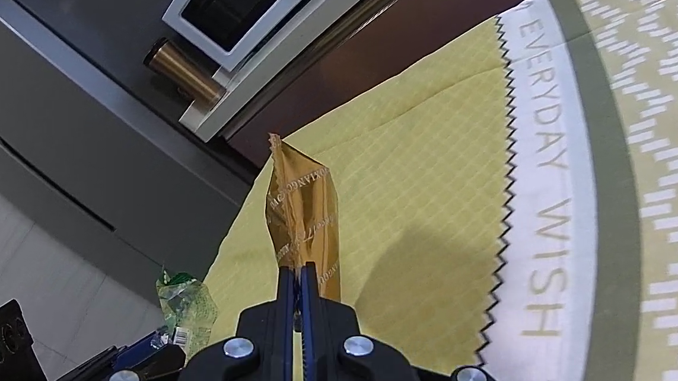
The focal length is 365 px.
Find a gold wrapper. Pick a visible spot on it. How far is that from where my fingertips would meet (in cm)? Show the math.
Where the fingertips would meet: at (295, 288), depth ≈ 12.9 cm
Gold wrapper: at (305, 204), depth ≈ 13.3 cm
Ahead = object depth − fingertip depth = 13.3 − 12.9 = 0.4 cm
Right of the fingertips ≈ 0.4 cm
Down from the fingertips ≈ -3.0 cm
Total distance = √(ahead² + right² + down²) = √(0.4² + 0.4² + (-3.0)²) = 3.1 cm
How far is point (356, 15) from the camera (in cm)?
55.6
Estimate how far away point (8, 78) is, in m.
0.693
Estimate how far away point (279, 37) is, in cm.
68.0
